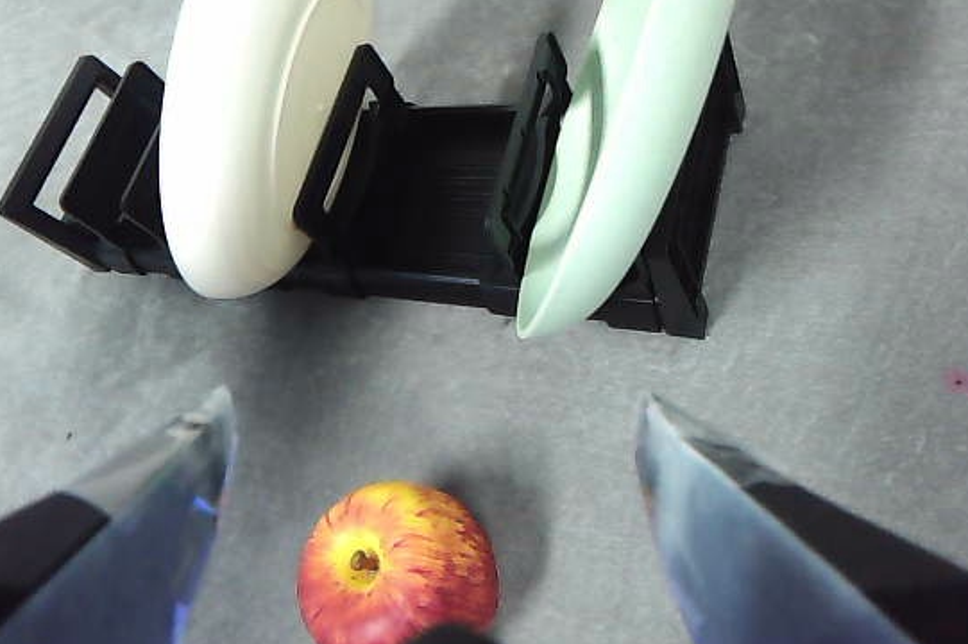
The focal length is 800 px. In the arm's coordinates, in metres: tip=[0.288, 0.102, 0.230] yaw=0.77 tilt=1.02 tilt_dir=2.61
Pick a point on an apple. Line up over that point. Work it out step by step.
Apple: pixel (394, 571)
Going straight down, the gripper lands at: (660, 641)
Gap right in the picture ~ -0.080 m
Gap up in the picture ~ 0.016 m
Picture right, in the arm's axes = (cos(yaw), sin(yaw)) = (cos(0.77), sin(0.77)) = (0.718, 0.696)
Picture up, in the arm's axes = (-sin(yaw), cos(yaw)) = (-0.696, 0.718)
Move = gap right * picture right + gap up * picture up = -0.080 * (0.718, 0.696) + 0.016 * (-0.696, 0.718) = (-0.069, -0.044) m
Goal = tip + move = (0.288, 0.102) + (-0.069, -0.044) = (0.219, 0.058) m
Distance to move = sqrt((-0.069)**2 + (-0.044)**2) = 0.082 m
Lined up before moving (within 0.02 m)? 0.082 >= 0.02, so no
